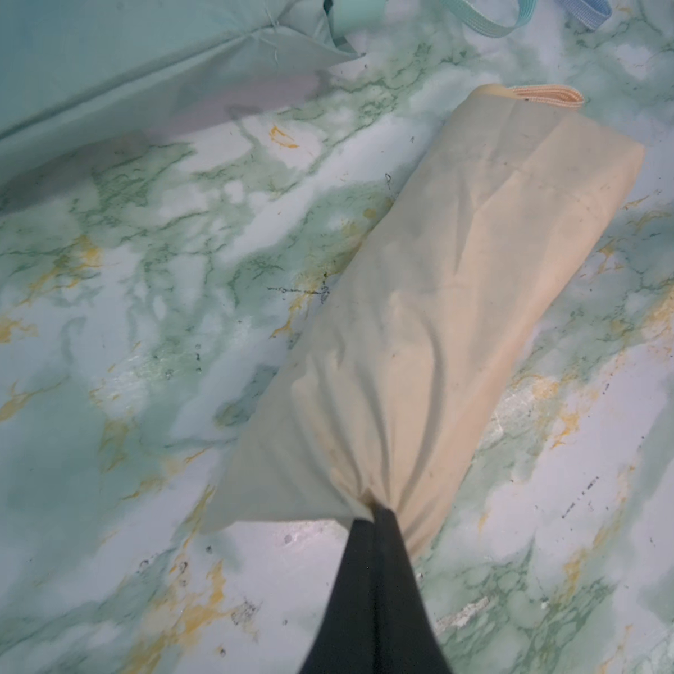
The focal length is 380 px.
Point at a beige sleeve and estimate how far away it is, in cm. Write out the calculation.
Location: (452, 303)
Endpoints: (318, 519), (553, 103)
Size in the image = √((553 - 318)² + (519 - 103)²) = 478 px
Physical size ≈ 14.6 cm
Distance from the camera = focal length × physical size / size in the image = 380 × 14.6 / 478 = 11.6 cm
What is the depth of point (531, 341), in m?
0.184
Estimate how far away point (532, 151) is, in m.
0.126
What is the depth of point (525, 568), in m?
0.184
